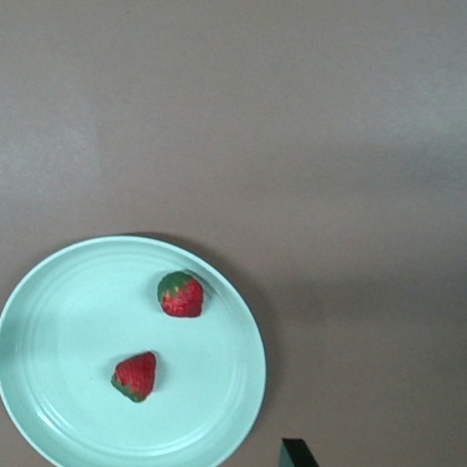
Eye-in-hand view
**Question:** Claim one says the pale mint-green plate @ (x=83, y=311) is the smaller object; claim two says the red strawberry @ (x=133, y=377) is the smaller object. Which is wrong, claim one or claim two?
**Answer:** claim one

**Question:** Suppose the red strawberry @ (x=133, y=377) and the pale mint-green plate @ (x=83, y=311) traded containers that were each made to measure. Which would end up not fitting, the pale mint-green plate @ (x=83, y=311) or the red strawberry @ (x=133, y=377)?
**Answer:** the pale mint-green plate

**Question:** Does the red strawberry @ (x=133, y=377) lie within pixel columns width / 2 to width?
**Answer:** no

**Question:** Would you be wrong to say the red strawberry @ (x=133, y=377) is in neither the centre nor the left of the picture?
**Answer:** yes

